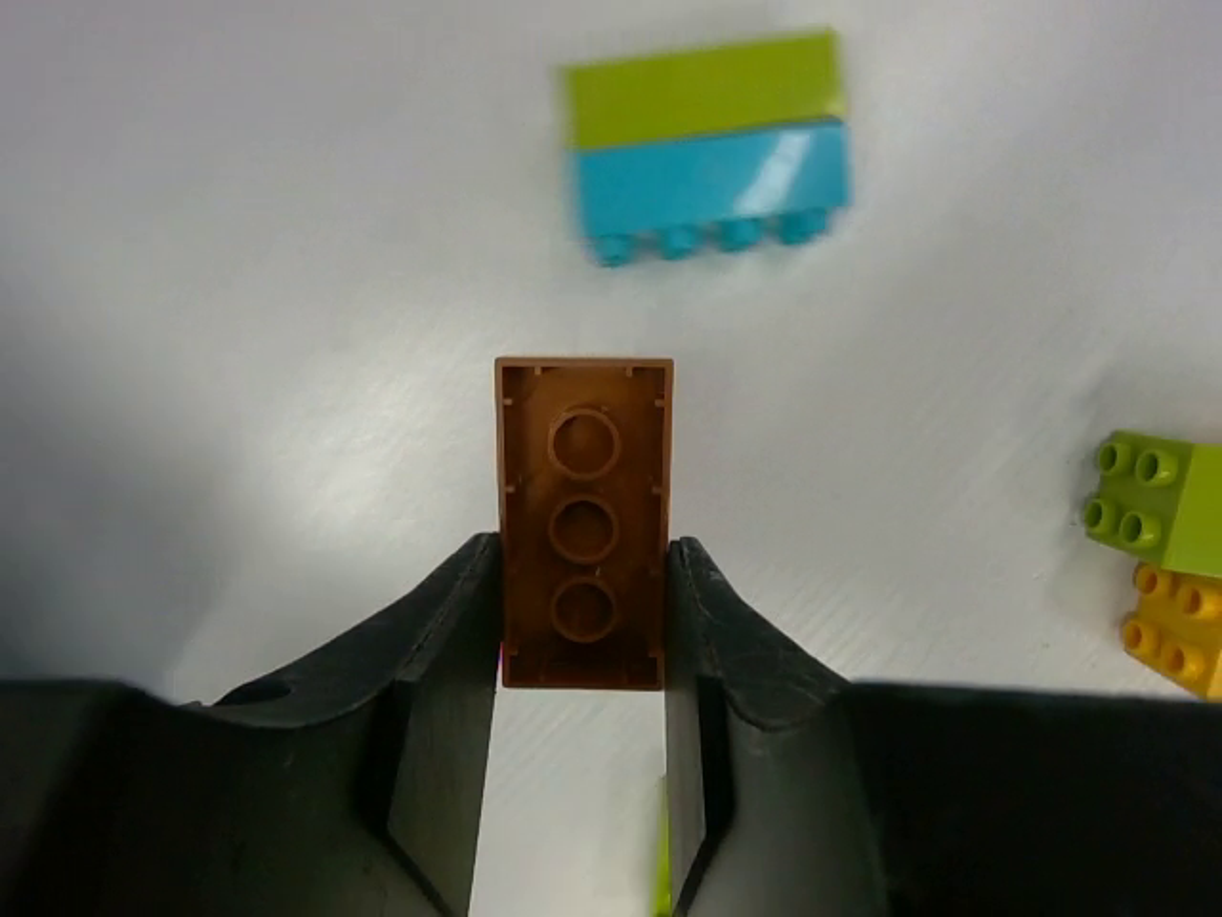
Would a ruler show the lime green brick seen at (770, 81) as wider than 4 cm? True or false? False
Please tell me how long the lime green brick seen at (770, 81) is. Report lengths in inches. 2.3 in
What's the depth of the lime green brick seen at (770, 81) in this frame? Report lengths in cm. 16.1 cm
